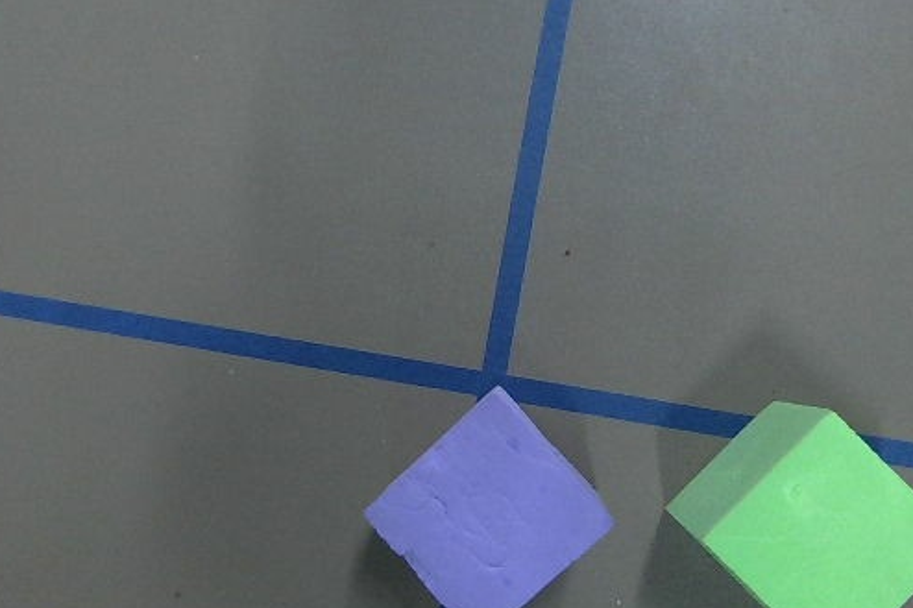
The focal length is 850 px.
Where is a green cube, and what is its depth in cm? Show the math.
Position in the image: (812, 531)
Endpoints: (748, 592), (880, 458)
Size in the image = sqrt((880 - 748)^2 + (592 - 458)^2) = 188 px
True size: about 6.1 cm
Distance = focal length * true size / size in the image = 850 * 6.1 / 188 = 27.6 cm
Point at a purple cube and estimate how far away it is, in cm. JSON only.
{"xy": [486, 512], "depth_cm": 28.1}
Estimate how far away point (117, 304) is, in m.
0.344
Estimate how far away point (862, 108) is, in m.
0.336
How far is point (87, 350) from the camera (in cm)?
34.4
